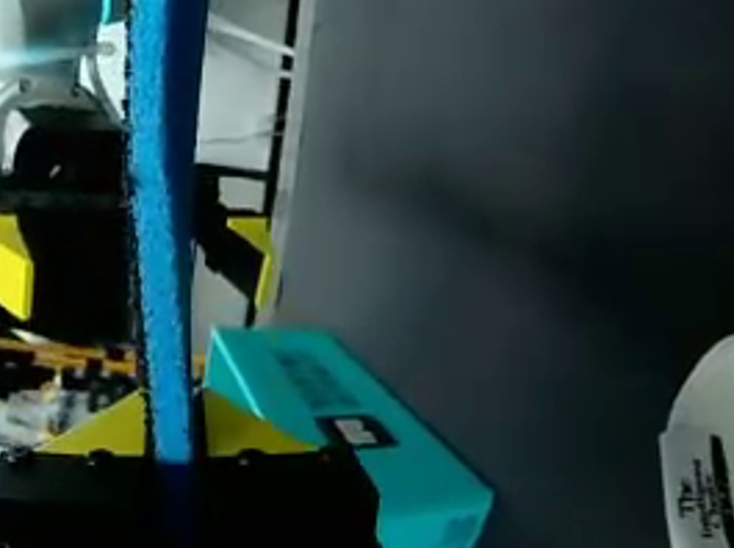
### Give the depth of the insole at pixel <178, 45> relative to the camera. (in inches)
2.4 in

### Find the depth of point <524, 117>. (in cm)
41.1 cm

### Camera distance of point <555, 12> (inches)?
14.7 in

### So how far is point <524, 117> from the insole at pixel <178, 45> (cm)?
38.5 cm

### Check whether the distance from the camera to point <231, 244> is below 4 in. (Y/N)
N

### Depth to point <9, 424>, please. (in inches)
112.4 in

